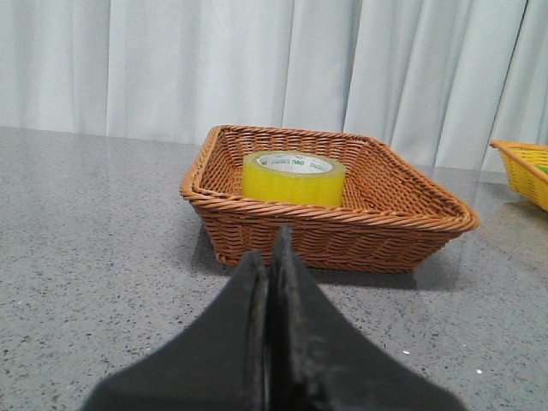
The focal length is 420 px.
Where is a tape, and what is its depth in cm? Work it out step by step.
Location: (297, 177)
Edges: (243, 172), (343, 181)
Size in the image = √((343 − 243)² + (181 − 172)²) = 100 px
Real size ≈ 10.4 cm
Distance from the camera = focal length × real size / size in the image = 420 × 10.4 / 100 = 43.7 cm
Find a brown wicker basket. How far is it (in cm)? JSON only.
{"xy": [396, 217], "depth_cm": 31.6}
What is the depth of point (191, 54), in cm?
73.6
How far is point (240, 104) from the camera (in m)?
0.766
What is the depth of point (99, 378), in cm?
22.5
